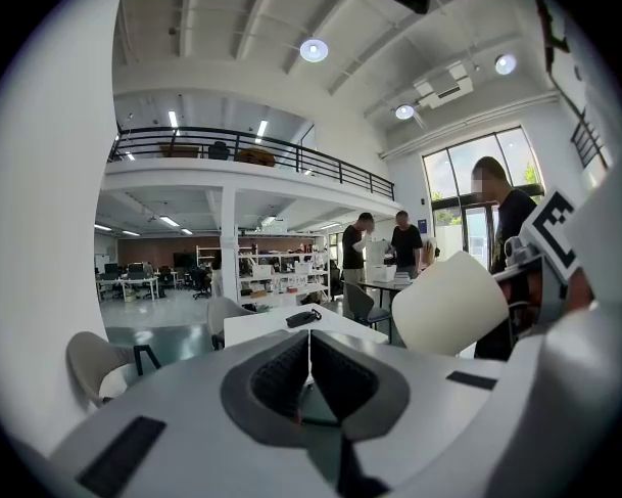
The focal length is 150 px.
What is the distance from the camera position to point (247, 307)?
235.8 centimetres

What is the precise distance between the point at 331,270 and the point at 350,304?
2.313m

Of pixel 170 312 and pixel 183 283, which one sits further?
pixel 183 283

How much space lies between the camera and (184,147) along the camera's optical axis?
2.139m

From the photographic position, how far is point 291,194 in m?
2.981

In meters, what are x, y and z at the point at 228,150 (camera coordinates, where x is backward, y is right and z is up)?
(-2.828, -1.806, 2.187)

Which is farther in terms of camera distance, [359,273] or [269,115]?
[269,115]

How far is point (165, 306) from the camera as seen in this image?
3.136 metres

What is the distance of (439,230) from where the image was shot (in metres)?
4.175

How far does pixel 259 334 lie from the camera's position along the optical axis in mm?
706

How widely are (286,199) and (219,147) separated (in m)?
2.043

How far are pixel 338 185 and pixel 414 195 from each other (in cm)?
310.1

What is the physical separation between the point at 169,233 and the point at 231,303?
6.502 meters

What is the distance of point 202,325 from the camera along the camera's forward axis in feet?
7.135

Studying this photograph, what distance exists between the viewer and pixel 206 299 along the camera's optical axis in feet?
14.183

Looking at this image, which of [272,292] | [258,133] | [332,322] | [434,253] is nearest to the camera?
[332,322]

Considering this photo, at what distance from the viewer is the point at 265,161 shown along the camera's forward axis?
307.8 cm

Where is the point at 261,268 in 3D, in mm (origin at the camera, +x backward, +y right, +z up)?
(-2722, -898, -355)

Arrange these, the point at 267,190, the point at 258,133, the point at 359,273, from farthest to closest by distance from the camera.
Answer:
the point at 258,133
the point at 267,190
the point at 359,273

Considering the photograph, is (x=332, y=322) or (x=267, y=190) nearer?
(x=332, y=322)

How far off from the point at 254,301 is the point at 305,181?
254.6 centimetres

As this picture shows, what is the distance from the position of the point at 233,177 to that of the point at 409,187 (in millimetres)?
5395

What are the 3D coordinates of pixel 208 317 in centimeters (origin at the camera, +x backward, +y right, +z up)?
(-96.4, -76.6, -51.3)
